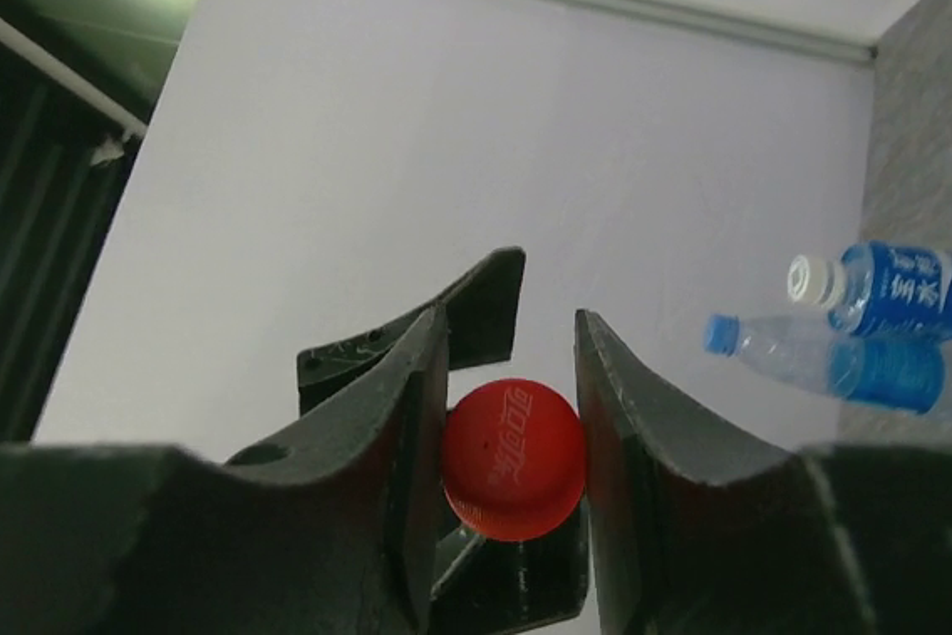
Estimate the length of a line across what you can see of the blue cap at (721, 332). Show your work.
True size ≈ 3.2 cm
Opposite edges: (718, 354), (725, 315)
Size in pixels = √((725 - 718)² + (354 - 315)²) = 40 px
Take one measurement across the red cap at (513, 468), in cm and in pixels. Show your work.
True size ≈ 2.9 cm
Opposite edges: (513, 379), (513, 540)
Size in pixels = 540 - 379 = 161 px
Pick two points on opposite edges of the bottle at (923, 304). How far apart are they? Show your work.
True size ≈ 5.4 cm
Opposite edges: (922, 338), (927, 249)
Size in pixels = √((927 - 922)² + (338 - 249)²) = 89 px
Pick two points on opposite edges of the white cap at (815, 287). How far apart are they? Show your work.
True size ≈ 2.9 cm
Opposite edges: (812, 304), (821, 258)
Size in pixels = √((821 - 812)² + (304 - 258)²) = 47 px
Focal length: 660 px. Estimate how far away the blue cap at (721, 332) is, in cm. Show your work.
Depth = focal length × true size / size in pixels = 660 × 3.2 / 40 = 52.8 cm
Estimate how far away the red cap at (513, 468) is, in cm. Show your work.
Depth = focal length × true size / size in pixels = 660 × 2.9 / 161 = 11.9 cm
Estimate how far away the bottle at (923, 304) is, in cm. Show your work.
Depth = focal length × true size / size in pixels = 660 × 5.4 / 89 = 40.0 cm
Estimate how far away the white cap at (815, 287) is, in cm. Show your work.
Depth = focal length × true size / size in pixels = 660 × 2.9 / 47 = 40.7 cm
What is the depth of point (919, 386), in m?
0.50
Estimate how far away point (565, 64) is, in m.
0.91
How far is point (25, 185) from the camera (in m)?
2.05
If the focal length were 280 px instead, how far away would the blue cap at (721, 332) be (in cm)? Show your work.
Depth = focal length × true size / size in pixels = 280 × 3.2 / 40 = 22.4 cm
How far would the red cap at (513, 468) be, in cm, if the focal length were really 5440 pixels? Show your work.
Depth = focal length × true size / size in pixels = 5440 × 2.9 / 161 = 98.0 cm
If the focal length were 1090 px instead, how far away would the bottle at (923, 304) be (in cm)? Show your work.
Depth = focal length × true size / size in pixels = 1090 × 5.4 / 89 = 66.1 cm
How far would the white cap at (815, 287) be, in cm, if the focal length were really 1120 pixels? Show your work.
Depth = focal length × true size / size in pixels = 1120 × 2.9 / 47 = 69.1 cm
